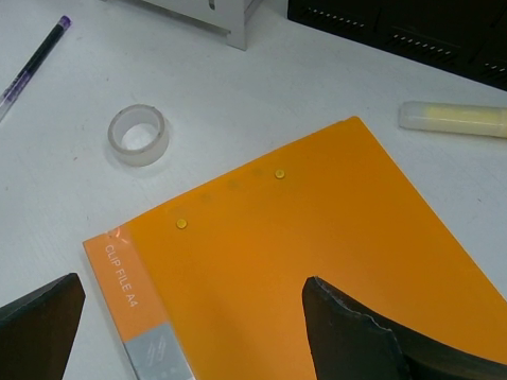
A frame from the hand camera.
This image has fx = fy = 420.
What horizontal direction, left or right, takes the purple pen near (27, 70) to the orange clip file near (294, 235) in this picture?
right

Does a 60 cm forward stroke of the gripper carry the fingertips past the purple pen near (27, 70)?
yes

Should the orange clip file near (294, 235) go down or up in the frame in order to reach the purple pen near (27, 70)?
up

